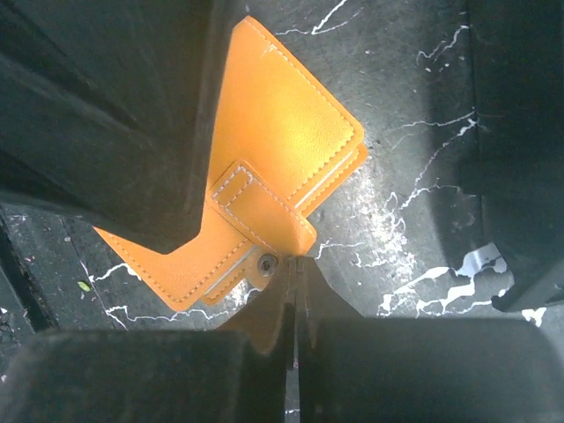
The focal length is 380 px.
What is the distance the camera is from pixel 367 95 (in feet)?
0.579

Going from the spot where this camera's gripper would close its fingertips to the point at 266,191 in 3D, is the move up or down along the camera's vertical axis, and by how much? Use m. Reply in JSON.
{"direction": "up", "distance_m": 0.028}

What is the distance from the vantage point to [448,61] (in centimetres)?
17.5

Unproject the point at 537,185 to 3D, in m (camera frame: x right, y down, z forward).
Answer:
(0.083, -0.009, 0.119)

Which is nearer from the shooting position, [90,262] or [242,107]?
[242,107]

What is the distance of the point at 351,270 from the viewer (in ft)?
0.602

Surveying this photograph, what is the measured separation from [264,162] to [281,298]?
0.066 meters

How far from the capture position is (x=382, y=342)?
0.104 ft

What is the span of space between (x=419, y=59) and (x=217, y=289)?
138 mm

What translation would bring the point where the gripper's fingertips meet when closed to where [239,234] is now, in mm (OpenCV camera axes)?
(-23, -11, 2)

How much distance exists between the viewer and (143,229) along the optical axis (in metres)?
0.090

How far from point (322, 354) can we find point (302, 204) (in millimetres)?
114

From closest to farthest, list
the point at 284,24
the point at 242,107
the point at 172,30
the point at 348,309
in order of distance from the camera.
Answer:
the point at 172,30
the point at 348,309
the point at 242,107
the point at 284,24

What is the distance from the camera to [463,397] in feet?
0.094

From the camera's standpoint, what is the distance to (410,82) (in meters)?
0.176

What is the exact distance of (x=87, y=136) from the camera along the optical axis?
70mm

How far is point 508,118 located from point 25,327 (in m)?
0.239

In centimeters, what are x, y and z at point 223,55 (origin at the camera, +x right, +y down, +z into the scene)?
(-1.0, -2.8, 7.0)

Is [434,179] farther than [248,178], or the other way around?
[434,179]

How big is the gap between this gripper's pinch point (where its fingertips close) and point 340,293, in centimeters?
4.6

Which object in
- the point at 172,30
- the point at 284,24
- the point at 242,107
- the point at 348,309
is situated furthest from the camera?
the point at 284,24

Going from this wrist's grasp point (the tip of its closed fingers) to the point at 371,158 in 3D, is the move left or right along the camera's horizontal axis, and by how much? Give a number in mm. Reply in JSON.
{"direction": "right", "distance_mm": 36}

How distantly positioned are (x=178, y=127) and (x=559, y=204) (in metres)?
0.110

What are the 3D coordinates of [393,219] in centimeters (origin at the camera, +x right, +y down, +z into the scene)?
(5.4, 0.4, 18.1)

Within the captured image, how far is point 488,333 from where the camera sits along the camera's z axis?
0.032 metres

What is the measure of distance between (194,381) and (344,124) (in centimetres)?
12.8

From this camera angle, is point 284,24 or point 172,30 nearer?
point 172,30
